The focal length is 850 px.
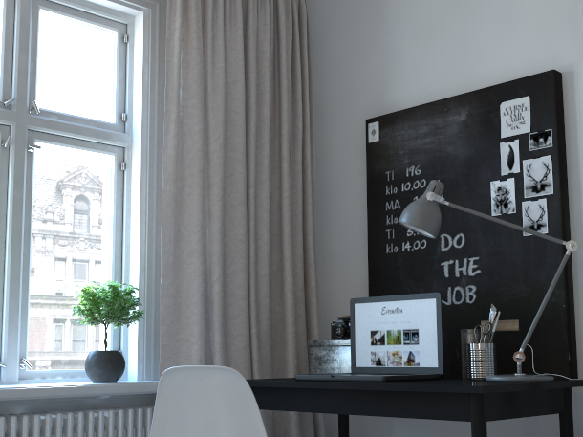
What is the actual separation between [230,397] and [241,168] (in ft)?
4.44

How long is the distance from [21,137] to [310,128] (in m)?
1.34

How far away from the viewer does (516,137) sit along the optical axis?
10.7 ft

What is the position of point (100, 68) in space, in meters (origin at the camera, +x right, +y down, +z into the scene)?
(-0.83, -0.65, 3.70)

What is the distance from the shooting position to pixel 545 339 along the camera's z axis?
10.1ft

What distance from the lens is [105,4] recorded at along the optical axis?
3.66 m

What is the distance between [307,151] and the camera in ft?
13.1

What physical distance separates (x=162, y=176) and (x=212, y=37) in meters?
0.68

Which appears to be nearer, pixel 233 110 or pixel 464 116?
pixel 464 116

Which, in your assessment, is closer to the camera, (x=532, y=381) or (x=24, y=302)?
(x=532, y=381)

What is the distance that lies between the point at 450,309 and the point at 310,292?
2.37 feet

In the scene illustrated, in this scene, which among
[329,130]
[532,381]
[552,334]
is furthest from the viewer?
[329,130]

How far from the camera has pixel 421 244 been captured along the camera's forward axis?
3.55 meters

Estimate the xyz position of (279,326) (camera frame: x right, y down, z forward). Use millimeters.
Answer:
(-53, 480, 3758)

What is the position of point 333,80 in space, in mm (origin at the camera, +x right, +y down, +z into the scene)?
(202, -667, 4118)

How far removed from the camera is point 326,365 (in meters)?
3.45

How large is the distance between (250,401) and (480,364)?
0.90m

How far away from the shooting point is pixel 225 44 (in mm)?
3760

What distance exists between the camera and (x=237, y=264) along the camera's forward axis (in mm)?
3604

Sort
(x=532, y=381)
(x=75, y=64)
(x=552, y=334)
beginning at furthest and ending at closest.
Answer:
(x=75, y=64), (x=552, y=334), (x=532, y=381)

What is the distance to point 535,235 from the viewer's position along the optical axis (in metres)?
2.96

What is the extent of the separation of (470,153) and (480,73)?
1.15ft

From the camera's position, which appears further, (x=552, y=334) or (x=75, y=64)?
(x=75, y=64)
